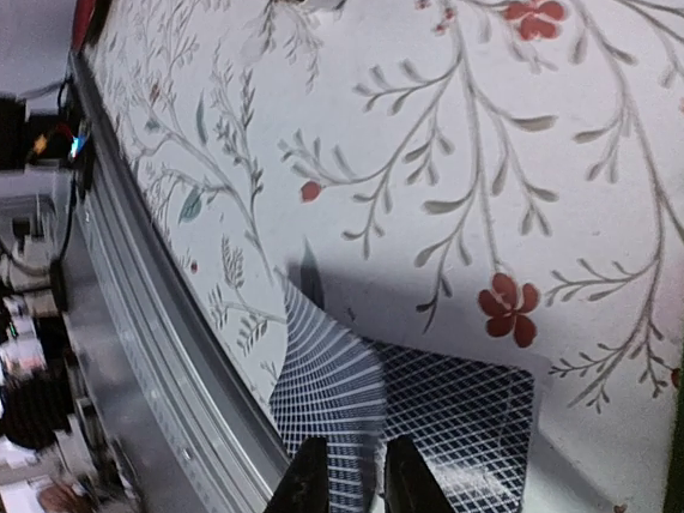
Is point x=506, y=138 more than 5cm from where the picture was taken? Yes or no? Yes.
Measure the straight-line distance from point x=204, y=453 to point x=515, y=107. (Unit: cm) 27.3cm.
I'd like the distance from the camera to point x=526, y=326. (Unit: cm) 9.3cm.
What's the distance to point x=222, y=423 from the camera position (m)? 0.219m.
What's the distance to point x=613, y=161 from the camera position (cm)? 7.3cm.
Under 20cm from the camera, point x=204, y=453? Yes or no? No.
